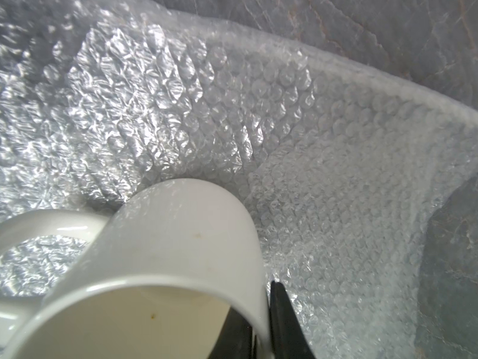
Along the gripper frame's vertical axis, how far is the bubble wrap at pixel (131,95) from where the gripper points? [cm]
up 7.6
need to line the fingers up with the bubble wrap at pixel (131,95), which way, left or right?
left
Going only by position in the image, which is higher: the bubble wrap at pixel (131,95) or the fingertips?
the bubble wrap at pixel (131,95)
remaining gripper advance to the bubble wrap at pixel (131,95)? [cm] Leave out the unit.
6.9
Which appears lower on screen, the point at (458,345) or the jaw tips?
the point at (458,345)
